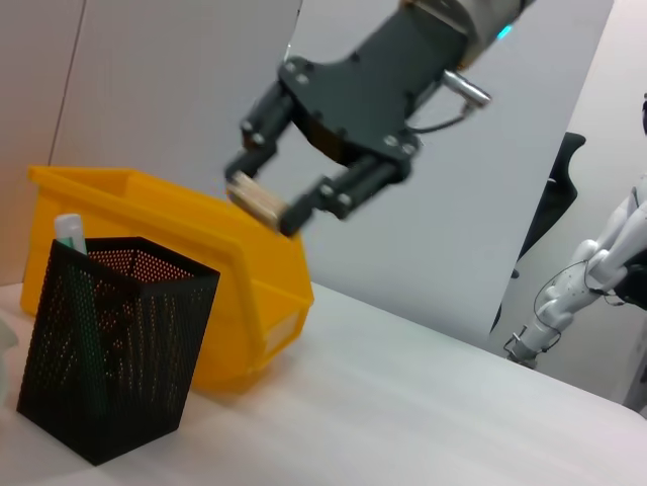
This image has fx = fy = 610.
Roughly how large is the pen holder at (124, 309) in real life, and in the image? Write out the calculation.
Actual span ≈ 14.3 cm
Opposite edges: (88, 460), (140, 238)
Span in pixels = sqrt((140 - 88)^2 + (460 - 238)^2) = 228 px
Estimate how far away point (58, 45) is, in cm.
52.1
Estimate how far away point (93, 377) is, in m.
0.347
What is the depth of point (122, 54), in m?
0.593
